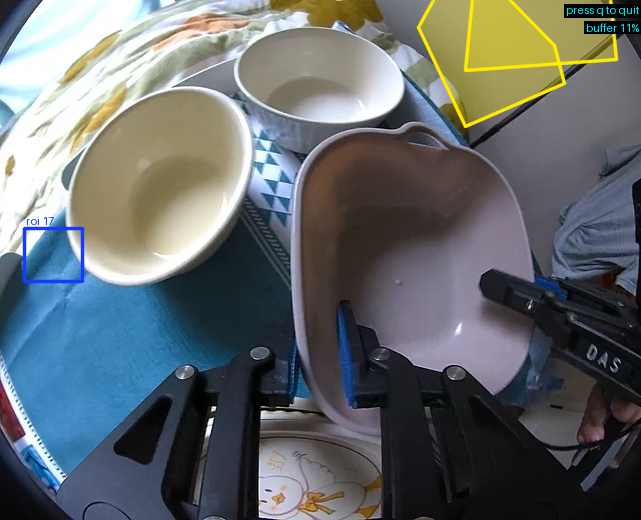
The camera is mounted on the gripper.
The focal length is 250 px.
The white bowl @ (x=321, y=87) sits 19.7 cm from the camera.
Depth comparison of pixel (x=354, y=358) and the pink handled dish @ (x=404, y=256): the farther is the pink handled dish @ (x=404, y=256).
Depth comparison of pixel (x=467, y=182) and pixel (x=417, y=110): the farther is pixel (x=417, y=110).
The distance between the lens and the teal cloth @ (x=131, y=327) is 13.3 cm.
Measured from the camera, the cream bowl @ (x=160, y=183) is 15.0 cm away.
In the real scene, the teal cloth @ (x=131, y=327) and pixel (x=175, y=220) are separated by 8.6 cm, point to point.
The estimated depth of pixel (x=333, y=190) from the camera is 13.2 cm.
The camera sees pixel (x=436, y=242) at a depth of 16.4 cm.
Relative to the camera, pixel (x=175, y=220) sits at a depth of 15.2 cm.
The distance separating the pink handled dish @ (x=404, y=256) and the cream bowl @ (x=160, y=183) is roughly 18.4 cm.
